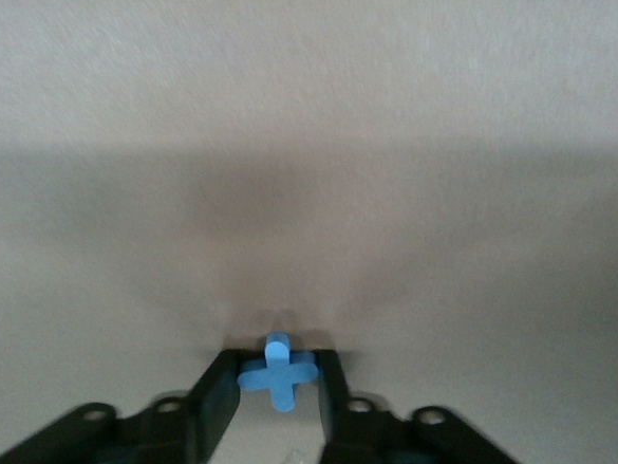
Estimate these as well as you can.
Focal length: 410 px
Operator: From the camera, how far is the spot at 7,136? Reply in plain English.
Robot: The spot at 7,136 lies at roughly 13.0 centimetres from the camera.
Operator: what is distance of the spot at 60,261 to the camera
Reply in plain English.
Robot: The estimated depth of the spot at 60,261 from the camera is 14.2 centimetres.
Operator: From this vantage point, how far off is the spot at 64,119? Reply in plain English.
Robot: The depth of the spot at 64,119 is 12.9 centimetres.
